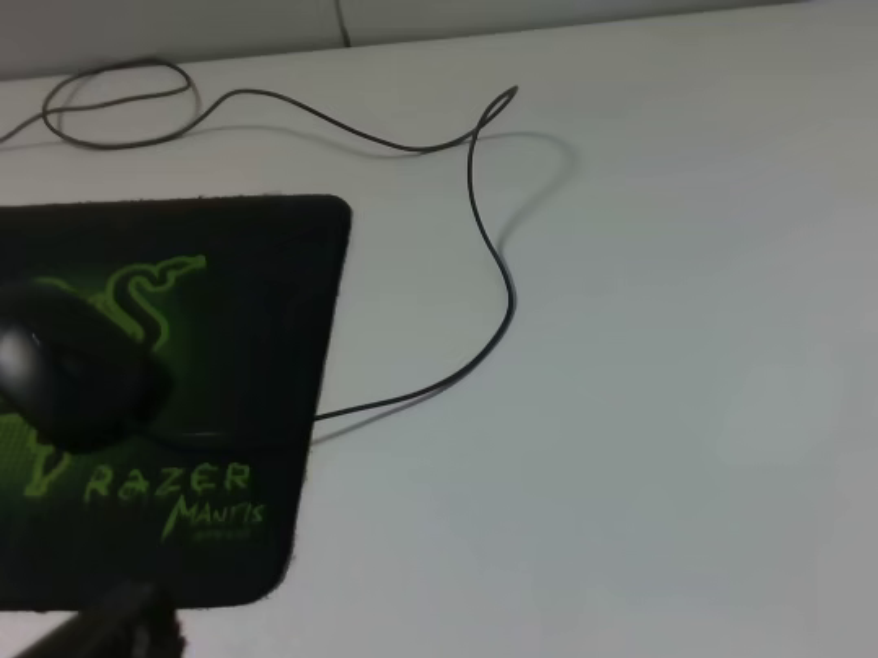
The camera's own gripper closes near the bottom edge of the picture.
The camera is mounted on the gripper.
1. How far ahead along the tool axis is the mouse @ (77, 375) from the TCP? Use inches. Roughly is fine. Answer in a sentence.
The forward offset of the mouse @ (77, 375) from the gripper's fingertips along the gripper's axis is 13 in.
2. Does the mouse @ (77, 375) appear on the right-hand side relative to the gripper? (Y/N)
N
